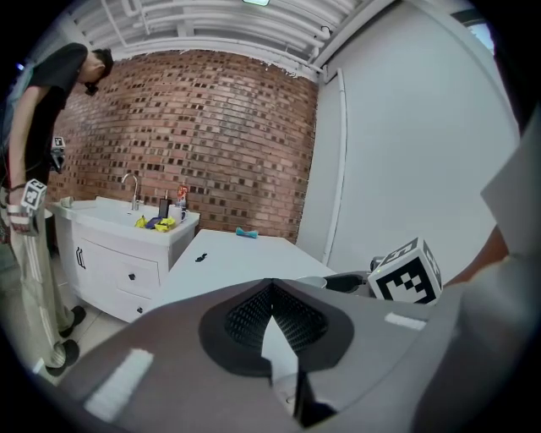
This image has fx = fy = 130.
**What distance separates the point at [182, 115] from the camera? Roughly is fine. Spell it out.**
Twenty-nine inches.

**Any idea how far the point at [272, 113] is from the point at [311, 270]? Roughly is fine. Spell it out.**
Forty-eight inches.

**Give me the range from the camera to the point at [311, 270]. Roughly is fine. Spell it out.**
Nineteen inches.

